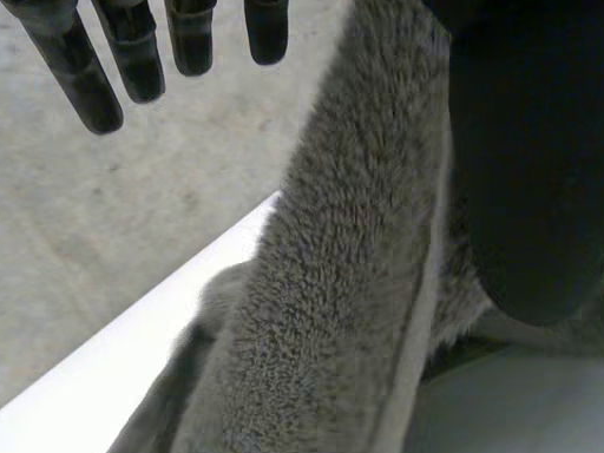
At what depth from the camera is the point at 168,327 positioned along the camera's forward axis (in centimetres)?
48.9

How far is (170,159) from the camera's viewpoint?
0.682m

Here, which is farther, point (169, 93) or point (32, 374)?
point (169, 93)

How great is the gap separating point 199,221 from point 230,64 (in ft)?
0.910

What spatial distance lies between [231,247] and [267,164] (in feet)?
0.695

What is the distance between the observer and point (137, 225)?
637mm

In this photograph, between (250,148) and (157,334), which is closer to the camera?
(157,334)

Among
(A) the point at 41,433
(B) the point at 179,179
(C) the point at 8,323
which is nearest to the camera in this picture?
(A) the point at 41,433

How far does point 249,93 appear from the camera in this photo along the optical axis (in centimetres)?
79.7

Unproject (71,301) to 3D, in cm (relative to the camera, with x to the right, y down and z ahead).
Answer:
(-29.1, 9.5, 56.8)

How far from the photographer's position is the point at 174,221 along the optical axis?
2.212 feet

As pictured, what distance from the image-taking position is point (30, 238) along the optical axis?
54.5cm

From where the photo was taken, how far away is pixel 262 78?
0.819 metres

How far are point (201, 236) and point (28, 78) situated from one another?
308 millimetres

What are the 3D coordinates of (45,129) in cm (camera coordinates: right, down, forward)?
(-32.4, -12.3, 56.9)

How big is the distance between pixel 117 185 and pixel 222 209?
0.170 m

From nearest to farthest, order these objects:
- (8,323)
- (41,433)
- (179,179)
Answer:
(41,433)
(8,323)
(179,179)

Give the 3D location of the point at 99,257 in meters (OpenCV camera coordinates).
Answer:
(-0.267, 0.041, 0.598)

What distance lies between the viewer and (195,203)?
0.702 m

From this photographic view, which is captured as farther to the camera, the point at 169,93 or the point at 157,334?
the point at 169,93

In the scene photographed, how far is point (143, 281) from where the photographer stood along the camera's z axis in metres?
0.633

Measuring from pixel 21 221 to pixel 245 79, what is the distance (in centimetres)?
42.8

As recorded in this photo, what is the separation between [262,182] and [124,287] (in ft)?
0.962
